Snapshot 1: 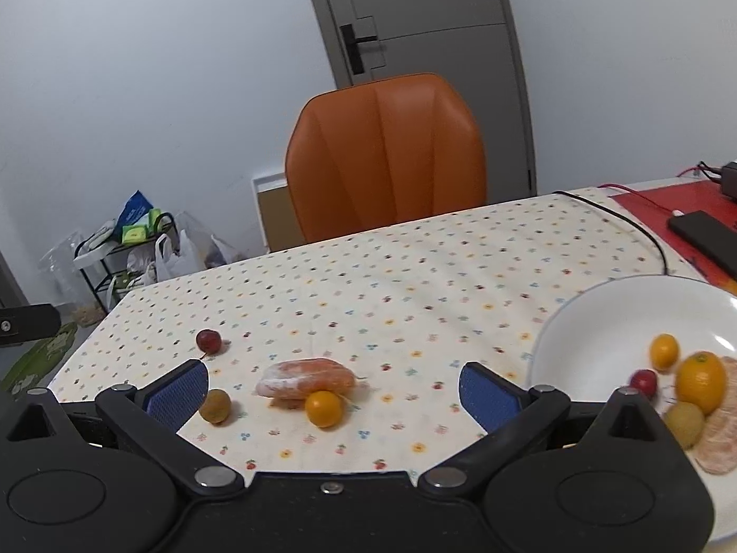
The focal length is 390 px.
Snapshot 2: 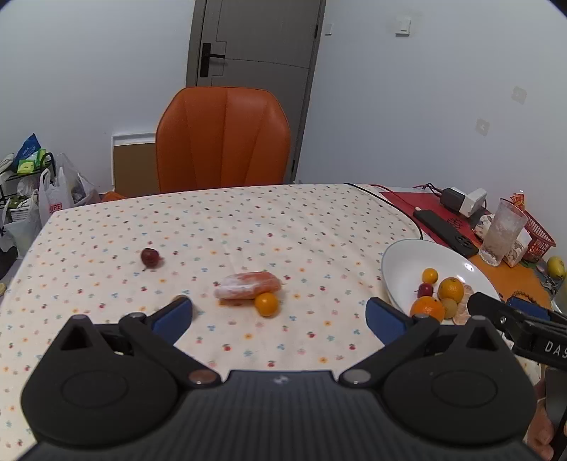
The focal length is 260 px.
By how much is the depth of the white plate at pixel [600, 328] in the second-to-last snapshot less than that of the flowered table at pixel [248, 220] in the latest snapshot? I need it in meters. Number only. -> 0.192
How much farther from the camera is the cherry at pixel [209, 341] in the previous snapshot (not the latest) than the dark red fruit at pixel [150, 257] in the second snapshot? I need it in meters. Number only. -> 0.063
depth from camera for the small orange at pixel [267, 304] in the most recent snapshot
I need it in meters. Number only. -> 0.268
